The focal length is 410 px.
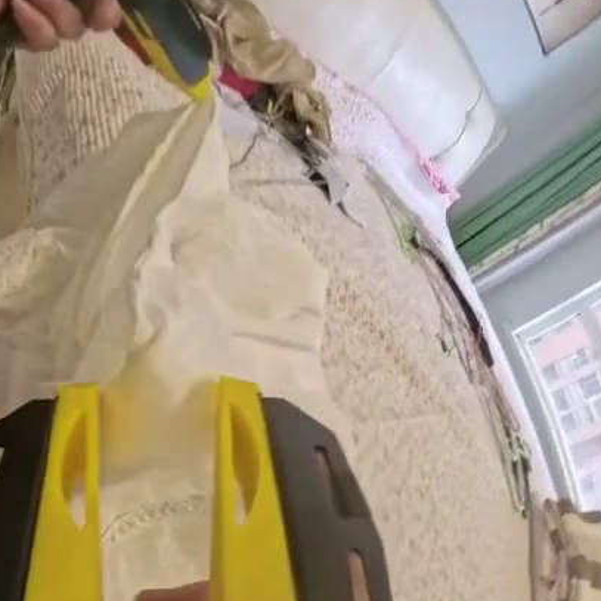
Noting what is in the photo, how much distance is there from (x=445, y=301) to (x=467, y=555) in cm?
96.1

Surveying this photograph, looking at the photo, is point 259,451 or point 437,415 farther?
point 437,415

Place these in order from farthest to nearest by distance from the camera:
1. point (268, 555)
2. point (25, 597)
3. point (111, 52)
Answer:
point (111, 52) > point (268, 555) > point (25, 597)

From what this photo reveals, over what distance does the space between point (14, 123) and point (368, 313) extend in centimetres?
81.2

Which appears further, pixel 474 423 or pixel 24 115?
pixel 474 423

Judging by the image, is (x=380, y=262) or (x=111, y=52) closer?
(x=111, y=52)

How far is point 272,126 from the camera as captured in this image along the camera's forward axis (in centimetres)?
97.6

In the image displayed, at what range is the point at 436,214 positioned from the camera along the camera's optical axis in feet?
7.50

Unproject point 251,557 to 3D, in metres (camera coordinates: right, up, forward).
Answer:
(-0.006, -0.044, 0.064)

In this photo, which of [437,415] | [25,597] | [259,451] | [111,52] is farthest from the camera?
[437,415]

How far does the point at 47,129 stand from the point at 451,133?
6.696 feet

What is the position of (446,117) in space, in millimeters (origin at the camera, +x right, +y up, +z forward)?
(765, 912, 2020)

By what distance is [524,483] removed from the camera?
1192mm

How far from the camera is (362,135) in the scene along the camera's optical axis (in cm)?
165.2

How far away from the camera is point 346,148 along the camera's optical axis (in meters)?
1.58

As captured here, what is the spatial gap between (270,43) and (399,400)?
78.8 cm

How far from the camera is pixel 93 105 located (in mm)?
546

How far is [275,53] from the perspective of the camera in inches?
34.66

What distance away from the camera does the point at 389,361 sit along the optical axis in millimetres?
767

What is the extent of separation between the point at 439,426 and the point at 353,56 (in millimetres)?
1309

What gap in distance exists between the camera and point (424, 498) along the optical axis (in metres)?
0.61

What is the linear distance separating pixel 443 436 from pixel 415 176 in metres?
1.57

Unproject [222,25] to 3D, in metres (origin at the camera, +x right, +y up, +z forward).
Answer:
(-0.123, 0.603, 0.817)
